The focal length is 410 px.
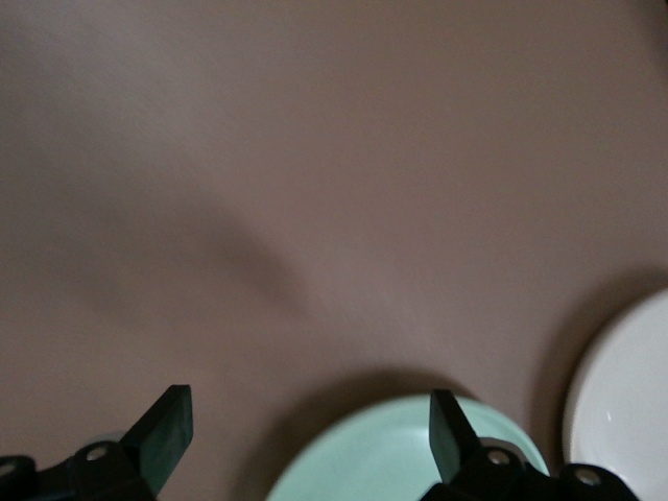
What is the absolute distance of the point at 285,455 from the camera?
23.8 cm

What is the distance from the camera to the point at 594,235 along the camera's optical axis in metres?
0.282

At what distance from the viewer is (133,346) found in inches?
8.45

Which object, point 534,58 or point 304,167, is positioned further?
point 534,58

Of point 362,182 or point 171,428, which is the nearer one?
point 171,428

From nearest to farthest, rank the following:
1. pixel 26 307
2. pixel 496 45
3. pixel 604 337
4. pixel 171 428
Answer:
pixel 171 428, pixel 26 307, pixel 496 45, pixel 604 337

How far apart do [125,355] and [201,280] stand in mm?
56

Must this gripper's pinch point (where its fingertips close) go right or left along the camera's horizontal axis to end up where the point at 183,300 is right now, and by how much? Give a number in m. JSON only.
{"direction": "left", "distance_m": 0.073}

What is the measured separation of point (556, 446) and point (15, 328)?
0.346 metres

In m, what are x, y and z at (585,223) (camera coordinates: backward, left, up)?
(-0.280, -0.173, 0.022)

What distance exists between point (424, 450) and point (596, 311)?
0.158 meters

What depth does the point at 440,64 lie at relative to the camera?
9.66 inches

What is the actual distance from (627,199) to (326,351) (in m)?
0.240

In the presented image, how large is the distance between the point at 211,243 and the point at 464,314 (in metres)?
0.163

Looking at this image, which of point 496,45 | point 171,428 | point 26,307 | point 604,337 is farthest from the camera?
point 604,337

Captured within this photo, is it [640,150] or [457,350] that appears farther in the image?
[640,150]

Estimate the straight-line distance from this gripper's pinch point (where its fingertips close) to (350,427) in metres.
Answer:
0.084

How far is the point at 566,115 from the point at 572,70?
30mm

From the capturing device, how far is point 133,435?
11.6 cm

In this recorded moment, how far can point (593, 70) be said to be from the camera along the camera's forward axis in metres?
0.274

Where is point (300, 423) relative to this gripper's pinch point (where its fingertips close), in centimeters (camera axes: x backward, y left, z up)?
(-7.5, 1.2, -3.8)

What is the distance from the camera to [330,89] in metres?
0.230

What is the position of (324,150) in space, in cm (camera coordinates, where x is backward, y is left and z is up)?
(-23.2, 0.8, 6.0)

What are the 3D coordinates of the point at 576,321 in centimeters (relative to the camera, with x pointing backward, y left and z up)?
(-28.3, -16.9, -4.7)

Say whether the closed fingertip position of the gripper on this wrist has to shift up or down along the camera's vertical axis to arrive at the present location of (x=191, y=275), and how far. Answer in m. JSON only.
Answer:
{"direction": "up", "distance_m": 0.051}

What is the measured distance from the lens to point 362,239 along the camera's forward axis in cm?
24.1

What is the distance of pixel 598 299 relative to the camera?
0.942 ft
